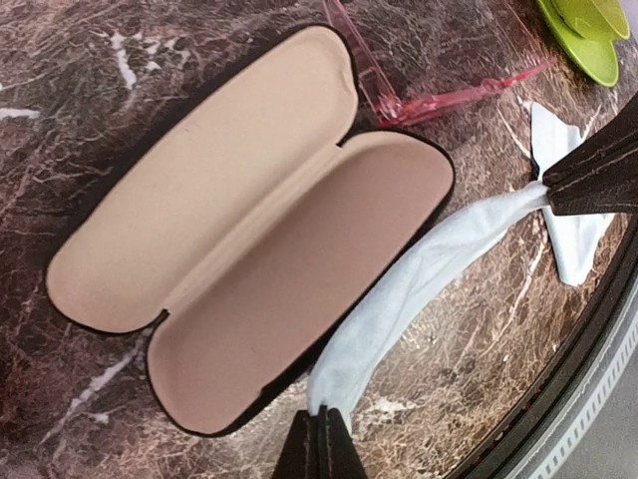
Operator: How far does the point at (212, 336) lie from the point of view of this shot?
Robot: The point at (212, 336) sits 12.8 cm from the camera.
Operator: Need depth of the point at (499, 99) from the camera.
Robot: The distance between the lens and the point at (499, 99) is 20.2 cm.
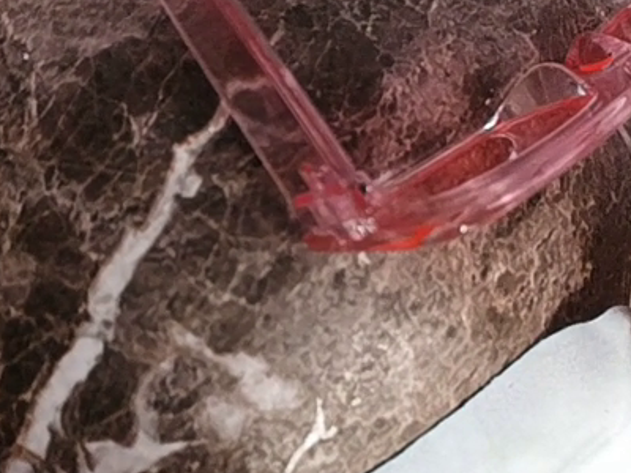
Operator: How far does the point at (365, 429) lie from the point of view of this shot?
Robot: The point at (365, 429) sits 10.4 cm from the camera.
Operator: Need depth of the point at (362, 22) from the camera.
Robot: The distance between the lens and the point at (362, 22) is 11.1 cm.
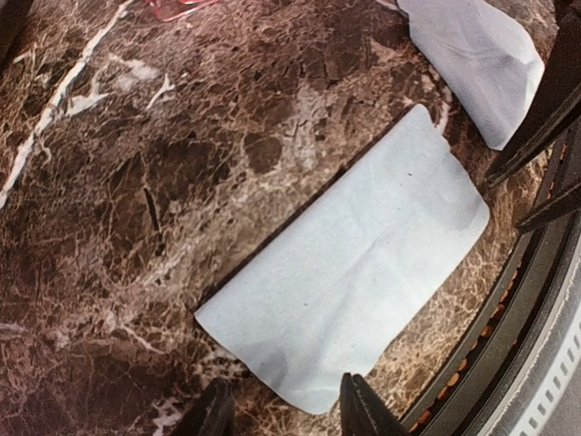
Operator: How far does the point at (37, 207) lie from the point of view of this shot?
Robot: The point at (37, 207) sits 10.5 cm from the camera.
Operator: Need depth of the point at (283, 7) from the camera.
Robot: The distance between the lens and the point at (283, 7) is 13.7 cm.
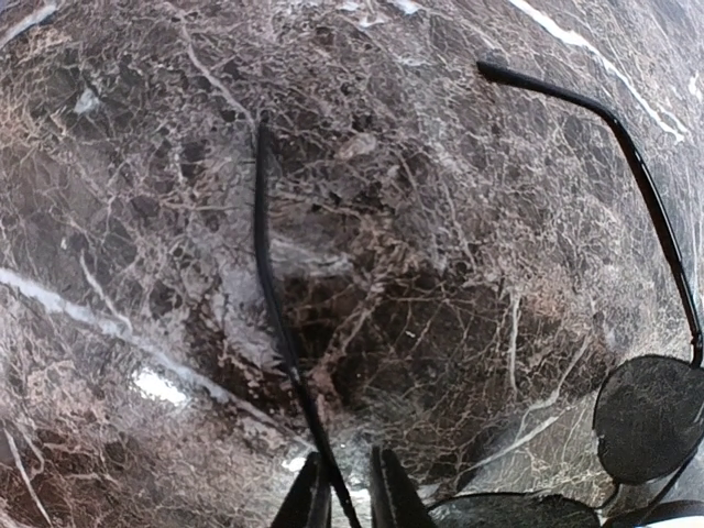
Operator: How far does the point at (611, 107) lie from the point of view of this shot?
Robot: The point at (611, 107) sits 12.3 cm from the camera.
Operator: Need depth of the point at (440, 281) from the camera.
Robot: The distance between the lens and the point at (440, 281) is 11.2 cm.
